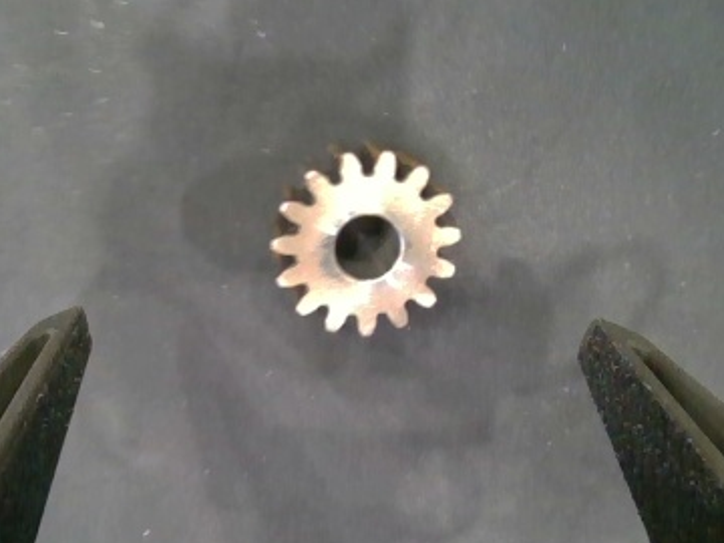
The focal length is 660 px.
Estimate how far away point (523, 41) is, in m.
0.156
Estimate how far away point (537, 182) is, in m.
0.169
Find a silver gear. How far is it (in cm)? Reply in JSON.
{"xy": [383, 196], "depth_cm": 14.3}
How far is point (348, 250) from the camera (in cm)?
15.3
